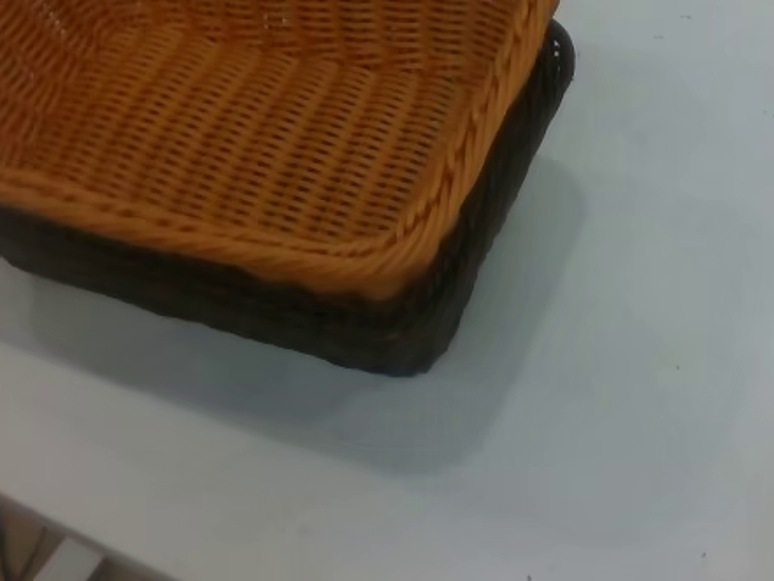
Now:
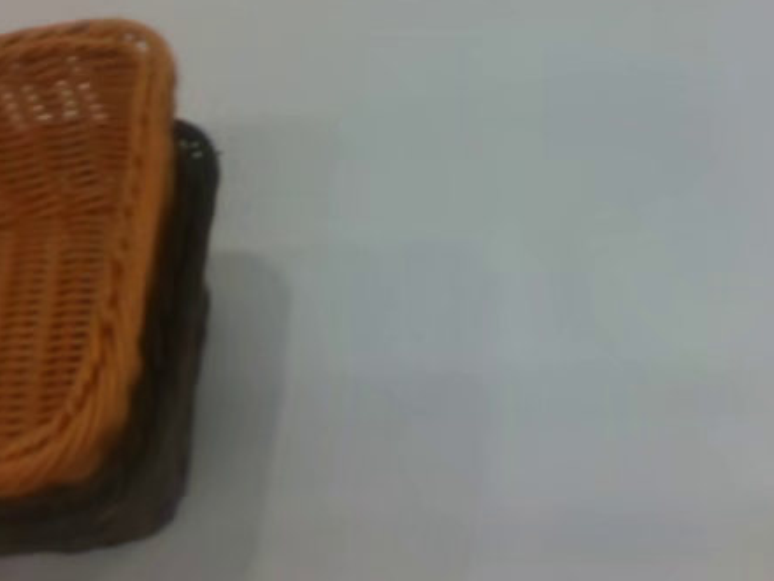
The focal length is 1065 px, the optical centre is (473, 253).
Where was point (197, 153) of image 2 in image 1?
[556, 52]
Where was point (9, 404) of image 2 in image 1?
[331, 219]
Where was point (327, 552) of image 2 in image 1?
[552, 450]
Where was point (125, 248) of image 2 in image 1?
[482, 112]
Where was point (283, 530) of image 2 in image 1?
[519, 416]
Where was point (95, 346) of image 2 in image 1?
[435, 187]
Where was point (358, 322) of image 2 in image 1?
[644, 258]
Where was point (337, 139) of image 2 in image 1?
[679, 84]
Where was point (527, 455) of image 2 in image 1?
[768, 437]
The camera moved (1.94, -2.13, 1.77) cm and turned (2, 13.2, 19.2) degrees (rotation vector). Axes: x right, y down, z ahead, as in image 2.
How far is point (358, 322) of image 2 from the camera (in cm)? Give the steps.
In image 1: (644, 258)
Lens distortion: small
Without the rotation = (644, 258) rotated by (-2, -13.2, -19.2) degrees = (400, 279)
Parallax in y = 279 − 322 = -43 px
Pixels from centre = 279 − 253 = 26 px
Depth = (focal length × move down − pixels from centre × move ahead) ÷ parallax = (1065 × (-2.13) − 26 × 1.77) ÷ (-43) = (-2268.45 − 46.02) ÷ (-43) = -2314.47 ÷ (-43) = 53.8 cm
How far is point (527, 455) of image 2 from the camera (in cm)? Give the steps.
In image 1: (768, 437)
Lens distortion: small
Without the rotation = (768, 437) rotated by (-2, -13.2, -19.2) degrees = (569, 403)
Parallax in y = 403 − 455 = -52 px
Pixels from centre = 403 − 253 = 150 px
Depth = (focal length × move down − pixels from centre × move ahead) ÷ parallax = (1065 × (-2.13) − 150 × 1.77) ÷ (-52) = (-2268.45 − 265.5) ÷ (-52) = -2533.95 ÷ (-52) = 48.7 cm
